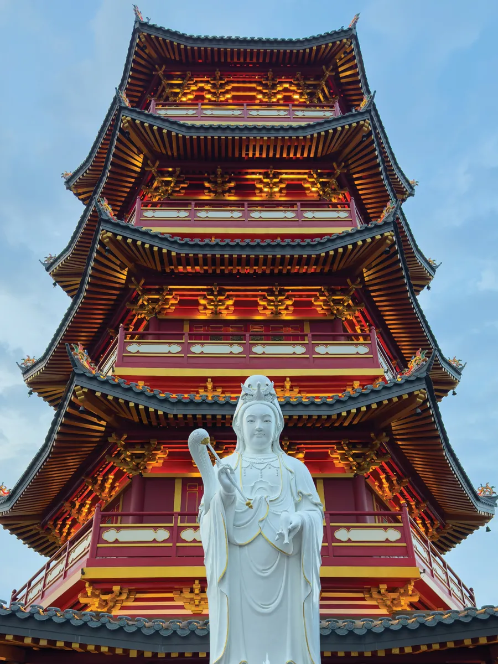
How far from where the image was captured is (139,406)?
509 inches

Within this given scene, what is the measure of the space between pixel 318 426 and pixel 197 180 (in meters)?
9.01

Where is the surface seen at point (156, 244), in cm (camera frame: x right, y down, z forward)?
(-215, -204, 1575)

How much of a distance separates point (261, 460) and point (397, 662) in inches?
204

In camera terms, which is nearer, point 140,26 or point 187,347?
point 187,347

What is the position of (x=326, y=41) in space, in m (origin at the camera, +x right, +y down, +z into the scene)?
(2.38, -8.96, 20.88)

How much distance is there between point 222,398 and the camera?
44.1ft

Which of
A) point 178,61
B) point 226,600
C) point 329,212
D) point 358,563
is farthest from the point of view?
point 178,61

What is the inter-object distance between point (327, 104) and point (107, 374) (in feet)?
37.3

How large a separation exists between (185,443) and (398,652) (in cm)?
590

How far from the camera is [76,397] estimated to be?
12938 mm

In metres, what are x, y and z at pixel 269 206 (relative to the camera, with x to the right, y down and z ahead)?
(0.59, -3.54, 19.11)

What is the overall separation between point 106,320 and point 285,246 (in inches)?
213

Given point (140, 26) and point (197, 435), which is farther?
point (140, 26)

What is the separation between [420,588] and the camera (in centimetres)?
1284

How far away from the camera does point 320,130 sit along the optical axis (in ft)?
59.6

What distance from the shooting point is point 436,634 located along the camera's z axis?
30.8 ft

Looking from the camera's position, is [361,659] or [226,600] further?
[361,659]

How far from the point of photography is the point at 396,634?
9.52 metres

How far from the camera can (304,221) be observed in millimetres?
17781

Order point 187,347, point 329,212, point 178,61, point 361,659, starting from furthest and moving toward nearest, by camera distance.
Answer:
1. point 178,61
2. point 329,212
3. point 187,347
4. point 361,659

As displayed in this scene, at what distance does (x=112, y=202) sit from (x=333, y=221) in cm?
694

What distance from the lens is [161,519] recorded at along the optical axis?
13.6 metres
